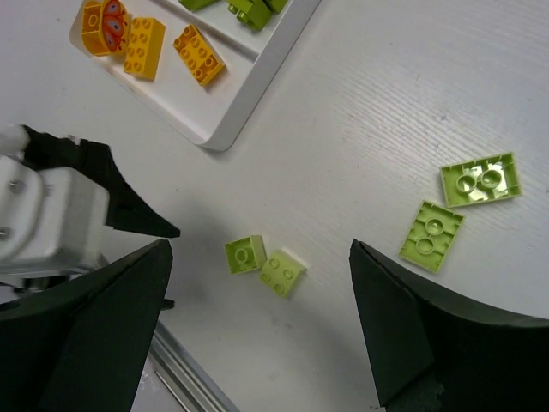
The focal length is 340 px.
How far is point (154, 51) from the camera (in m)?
0.385
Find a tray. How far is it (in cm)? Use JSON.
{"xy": [210, 115], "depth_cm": 36.0}
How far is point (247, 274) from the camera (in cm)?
33.8
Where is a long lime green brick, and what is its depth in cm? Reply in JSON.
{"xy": [435, 227], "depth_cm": 25.4}
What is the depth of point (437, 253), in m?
0.252
